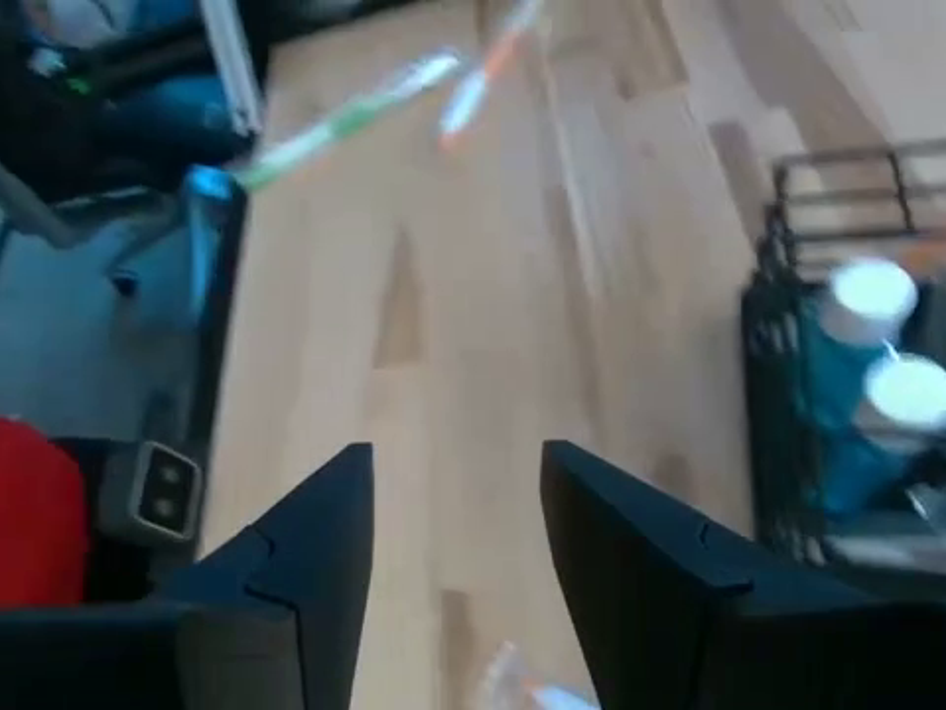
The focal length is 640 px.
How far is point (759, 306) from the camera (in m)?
0.29
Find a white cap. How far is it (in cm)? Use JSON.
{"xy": [870, 298], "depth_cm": 20.2}
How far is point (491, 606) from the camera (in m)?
0.29
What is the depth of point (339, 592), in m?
0.07
